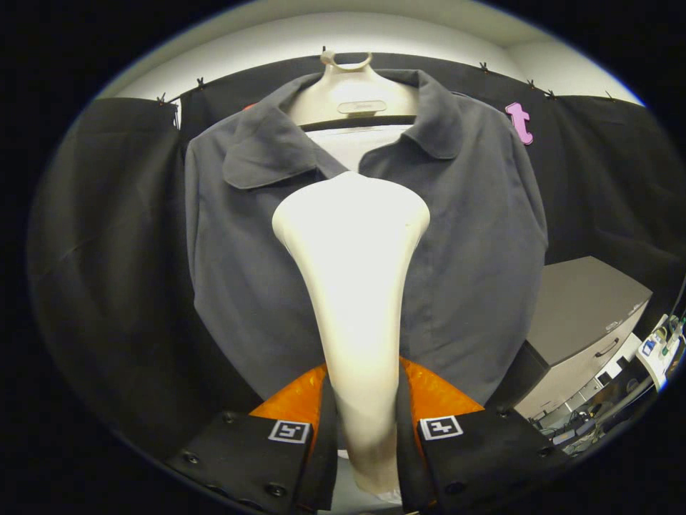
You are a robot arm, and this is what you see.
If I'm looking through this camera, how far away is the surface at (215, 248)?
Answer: roughly 230 millimetres
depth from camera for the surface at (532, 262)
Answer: roughly 232 millimetres
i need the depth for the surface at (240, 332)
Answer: roughly 244 millimetres
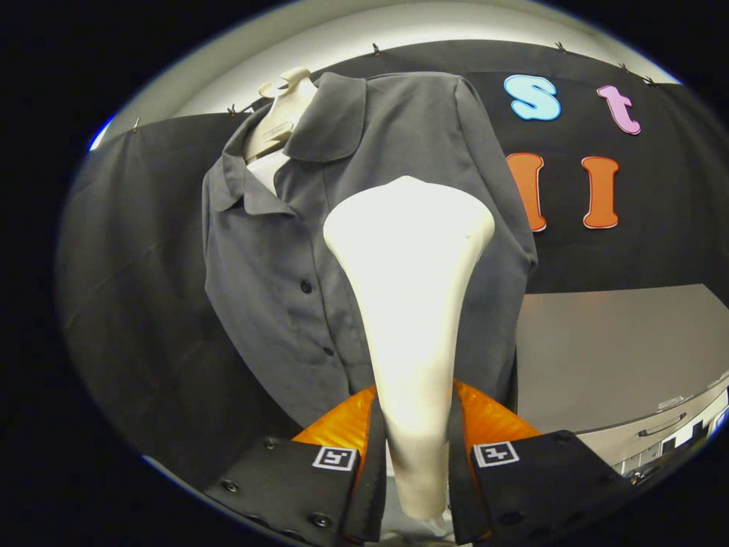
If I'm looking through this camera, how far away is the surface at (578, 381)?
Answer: roughly 185 millimetres
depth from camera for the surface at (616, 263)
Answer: roughly 541 millimetres
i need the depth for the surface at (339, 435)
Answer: roughly 81 millimetres
